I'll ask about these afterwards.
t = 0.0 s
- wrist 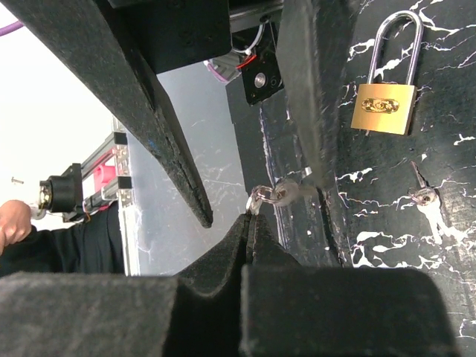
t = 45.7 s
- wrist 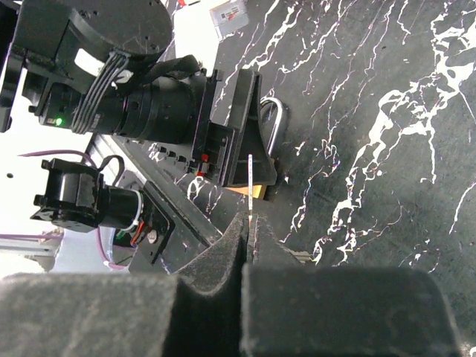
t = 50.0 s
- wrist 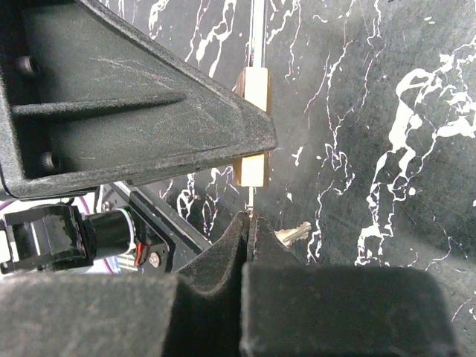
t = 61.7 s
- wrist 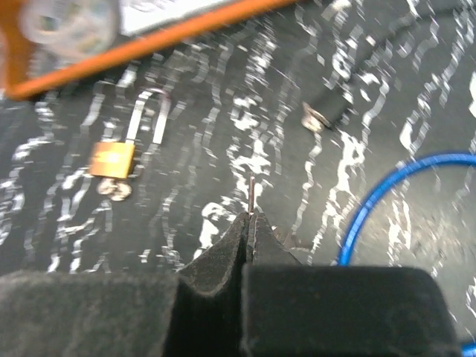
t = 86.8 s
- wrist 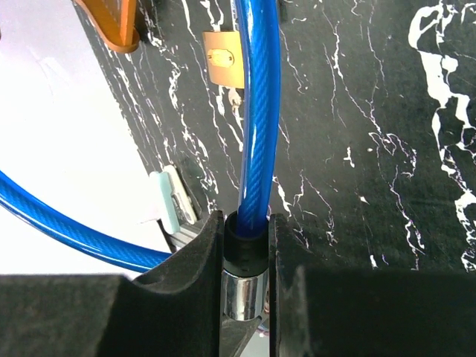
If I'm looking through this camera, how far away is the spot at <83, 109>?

About 627 millimeters.

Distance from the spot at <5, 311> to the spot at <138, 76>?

About 492 millimeters.

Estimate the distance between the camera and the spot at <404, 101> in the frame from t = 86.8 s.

About 181 millimeters.

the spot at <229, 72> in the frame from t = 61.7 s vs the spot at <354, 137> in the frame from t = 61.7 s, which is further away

The spot at <229, 72> in the frame from t = 61.7 s.

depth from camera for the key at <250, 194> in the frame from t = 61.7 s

About 359 millimeters.

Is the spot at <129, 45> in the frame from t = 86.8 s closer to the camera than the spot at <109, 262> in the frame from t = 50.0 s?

Yes.

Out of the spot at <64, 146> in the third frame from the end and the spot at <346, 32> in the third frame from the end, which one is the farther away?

The spot at <346, 32> in the third frame from the end.

